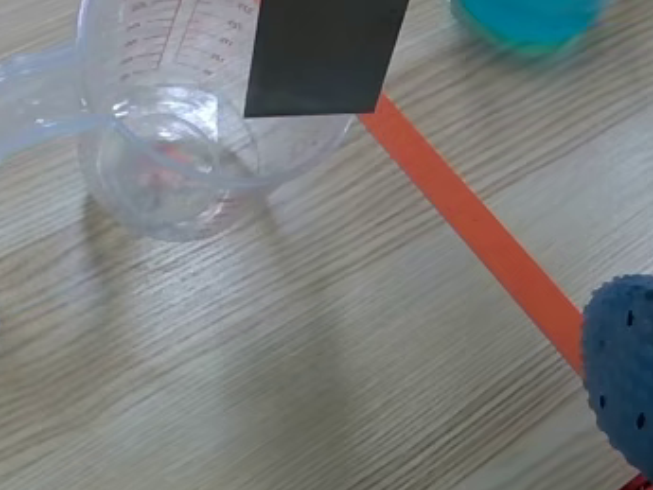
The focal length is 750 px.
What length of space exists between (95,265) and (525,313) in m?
0.178

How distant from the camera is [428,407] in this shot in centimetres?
29.2

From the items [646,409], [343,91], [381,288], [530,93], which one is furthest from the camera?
[530,93]

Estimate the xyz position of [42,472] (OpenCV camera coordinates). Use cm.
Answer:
(-10.2, 8.2, 25.4)

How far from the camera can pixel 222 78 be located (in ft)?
1.036

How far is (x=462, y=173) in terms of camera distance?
347mm

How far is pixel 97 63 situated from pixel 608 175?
23.3cm

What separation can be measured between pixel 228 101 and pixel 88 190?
73mm

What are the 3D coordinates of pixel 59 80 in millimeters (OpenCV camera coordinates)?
(-95, -59, 259)

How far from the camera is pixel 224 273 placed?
0.992ft

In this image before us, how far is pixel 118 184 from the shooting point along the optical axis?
0.265 metres

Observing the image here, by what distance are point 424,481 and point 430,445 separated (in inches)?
0.55

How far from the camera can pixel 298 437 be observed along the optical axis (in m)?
0.277

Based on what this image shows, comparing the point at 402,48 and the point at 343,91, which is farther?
the point at 402,48

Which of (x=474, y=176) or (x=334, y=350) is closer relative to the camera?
(x=334, y=350)

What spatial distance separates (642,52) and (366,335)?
21.9cm

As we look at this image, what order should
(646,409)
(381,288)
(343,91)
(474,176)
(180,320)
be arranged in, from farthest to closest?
(474,176) → (381,288) → (180,320) → (343,91) → (646,409)

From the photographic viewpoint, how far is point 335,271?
0.312 metres

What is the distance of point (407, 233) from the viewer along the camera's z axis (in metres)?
0.327

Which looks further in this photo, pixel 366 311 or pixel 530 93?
pixel 530 93

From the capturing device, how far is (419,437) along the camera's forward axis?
28.6 centimetres

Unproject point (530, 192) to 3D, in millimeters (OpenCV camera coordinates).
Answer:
(90, -23, 348)

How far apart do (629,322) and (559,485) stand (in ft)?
0.664
